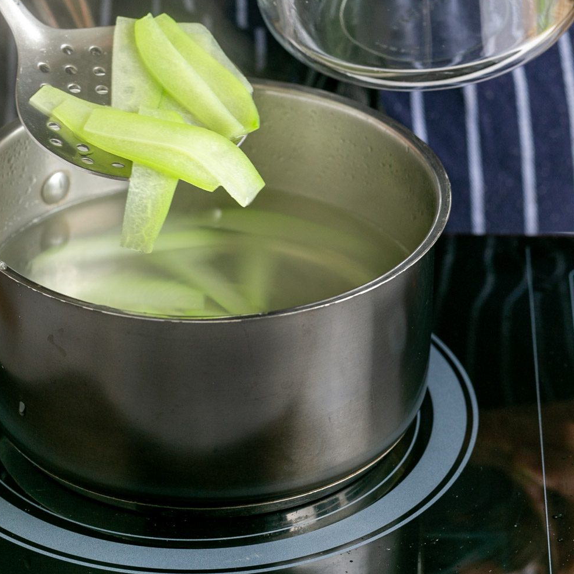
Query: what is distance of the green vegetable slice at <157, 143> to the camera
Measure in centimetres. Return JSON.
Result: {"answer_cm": 62.6}
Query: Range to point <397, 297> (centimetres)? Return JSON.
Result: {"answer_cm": 58.2}
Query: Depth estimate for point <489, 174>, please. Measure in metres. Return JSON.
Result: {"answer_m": 0.870}
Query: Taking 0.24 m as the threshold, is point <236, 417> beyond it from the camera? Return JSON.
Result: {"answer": true}
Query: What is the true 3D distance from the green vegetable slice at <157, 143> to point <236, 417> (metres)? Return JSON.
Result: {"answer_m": 0.113}
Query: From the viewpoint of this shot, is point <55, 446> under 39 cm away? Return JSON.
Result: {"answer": false}
